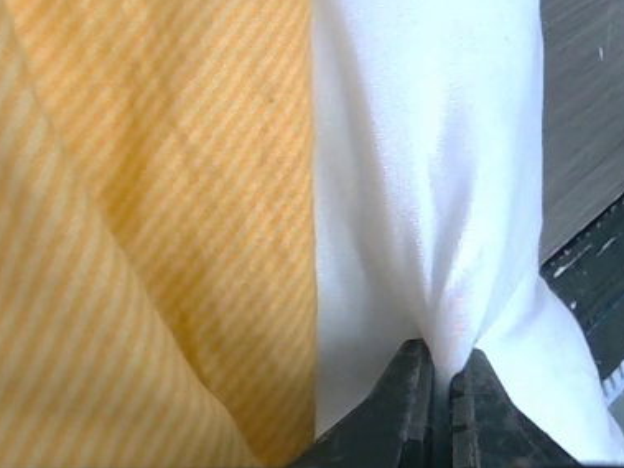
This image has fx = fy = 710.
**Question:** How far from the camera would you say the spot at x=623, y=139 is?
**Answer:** 471 mm

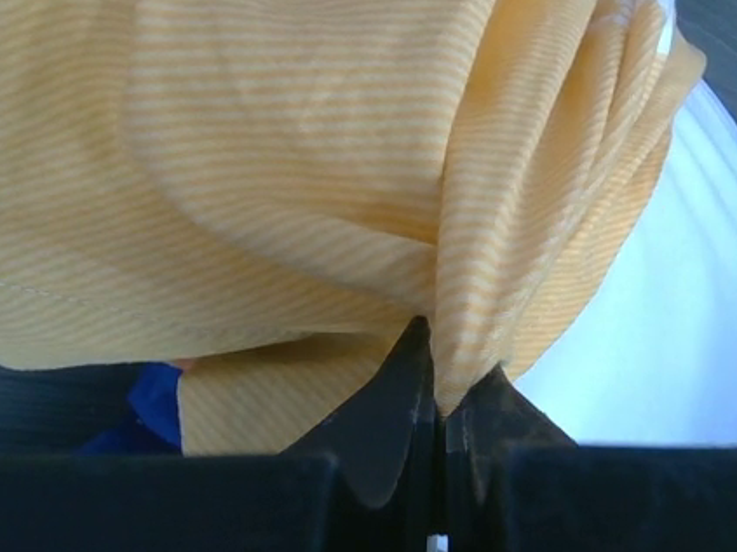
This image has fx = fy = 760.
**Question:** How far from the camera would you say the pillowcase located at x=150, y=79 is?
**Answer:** 143 mm

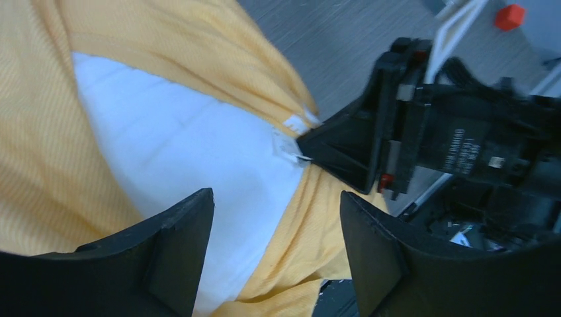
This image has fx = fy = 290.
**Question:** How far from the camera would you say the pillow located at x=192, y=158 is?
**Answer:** 223 mm

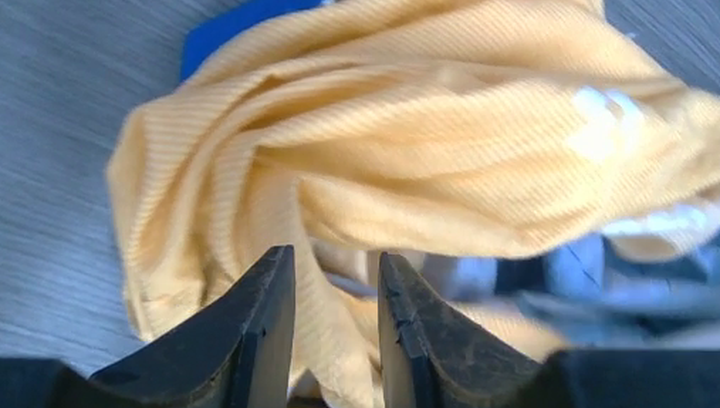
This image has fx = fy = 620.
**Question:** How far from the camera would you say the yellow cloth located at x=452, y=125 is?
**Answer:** 226 mm

